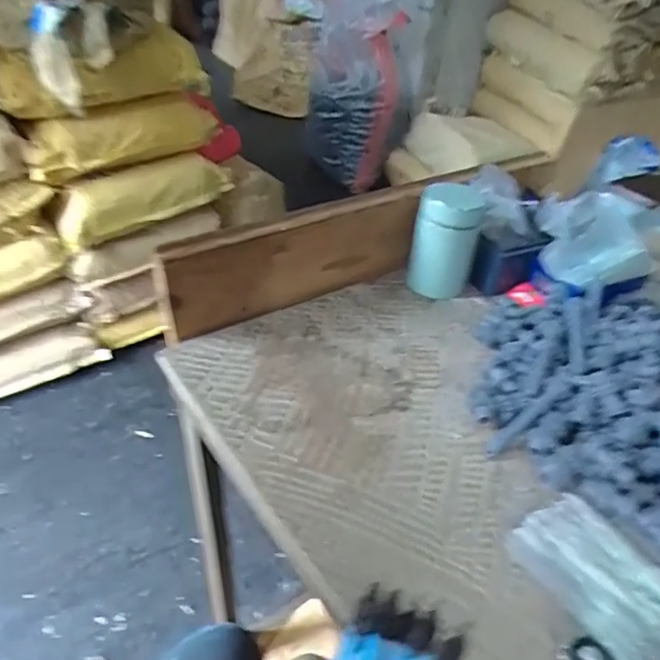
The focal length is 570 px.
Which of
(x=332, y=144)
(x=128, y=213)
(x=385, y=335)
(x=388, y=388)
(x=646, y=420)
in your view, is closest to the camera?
(x=646, y=420)

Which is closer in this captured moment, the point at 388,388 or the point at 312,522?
the point at 312,522

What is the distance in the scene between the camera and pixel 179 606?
3.574ft

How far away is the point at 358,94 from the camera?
7.672 ft

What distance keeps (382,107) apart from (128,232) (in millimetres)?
1266

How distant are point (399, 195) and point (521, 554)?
0.371 m

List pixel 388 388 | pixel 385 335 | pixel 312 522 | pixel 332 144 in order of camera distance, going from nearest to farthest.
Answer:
1. pixel 312 522
2. pixel 388 388
3. pixel 385 335
4. pixel 332 144

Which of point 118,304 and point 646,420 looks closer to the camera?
point 646,420

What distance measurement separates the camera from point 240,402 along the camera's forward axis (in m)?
0.489

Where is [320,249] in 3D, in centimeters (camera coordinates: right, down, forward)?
(-0.9, -8.1, 58.2)

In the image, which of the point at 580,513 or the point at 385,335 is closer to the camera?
the point at 580,513

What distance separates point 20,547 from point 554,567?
1.131 meters

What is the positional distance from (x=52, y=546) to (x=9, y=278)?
595mm

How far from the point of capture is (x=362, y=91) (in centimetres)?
231.1

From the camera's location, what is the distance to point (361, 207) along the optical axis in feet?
1.917

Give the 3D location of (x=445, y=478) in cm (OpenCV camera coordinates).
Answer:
(9.2, 11.8, 44.4)

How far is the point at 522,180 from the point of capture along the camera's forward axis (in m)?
0.720

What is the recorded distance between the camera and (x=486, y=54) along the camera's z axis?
2410 millimetres

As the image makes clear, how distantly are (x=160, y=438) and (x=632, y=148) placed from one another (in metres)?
1.159

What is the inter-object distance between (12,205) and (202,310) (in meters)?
0.929

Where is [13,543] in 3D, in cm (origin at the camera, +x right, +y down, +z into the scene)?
(-63.3, 42.9, 116.4)

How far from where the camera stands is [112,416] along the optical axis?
1460 mm

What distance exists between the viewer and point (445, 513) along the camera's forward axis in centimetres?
42.0
